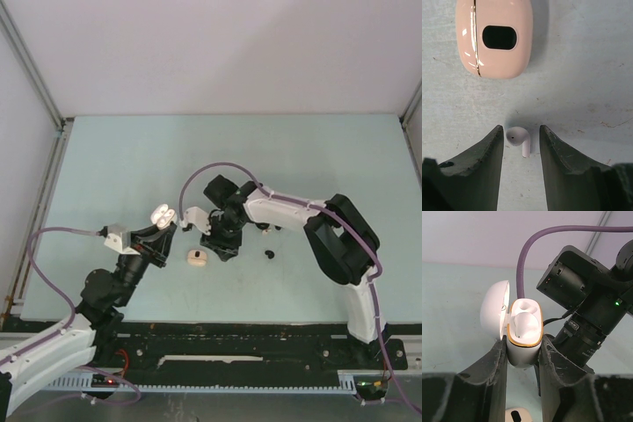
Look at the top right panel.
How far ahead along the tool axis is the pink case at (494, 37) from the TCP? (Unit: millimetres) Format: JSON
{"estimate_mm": 13}

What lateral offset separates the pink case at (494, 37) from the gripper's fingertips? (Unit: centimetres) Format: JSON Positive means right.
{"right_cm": -1.4}

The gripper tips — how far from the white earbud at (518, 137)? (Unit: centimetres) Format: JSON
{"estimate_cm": 0.8}

